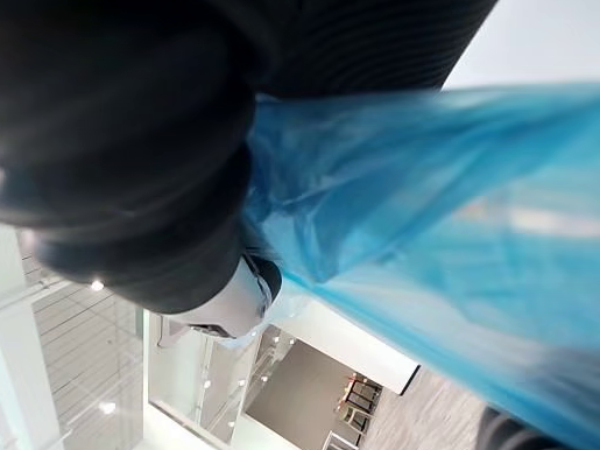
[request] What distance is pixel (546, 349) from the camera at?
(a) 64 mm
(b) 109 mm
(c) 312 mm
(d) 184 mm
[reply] (b)
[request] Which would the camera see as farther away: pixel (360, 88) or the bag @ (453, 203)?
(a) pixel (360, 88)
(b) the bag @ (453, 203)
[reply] (b)
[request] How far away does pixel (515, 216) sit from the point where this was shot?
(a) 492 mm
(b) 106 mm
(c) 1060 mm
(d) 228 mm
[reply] (b)
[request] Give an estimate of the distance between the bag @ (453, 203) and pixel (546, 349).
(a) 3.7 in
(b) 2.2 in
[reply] (b)
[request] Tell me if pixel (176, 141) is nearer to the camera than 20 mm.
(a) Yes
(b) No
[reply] (b)
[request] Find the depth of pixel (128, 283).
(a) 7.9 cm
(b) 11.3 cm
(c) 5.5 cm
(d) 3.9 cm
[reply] (a)
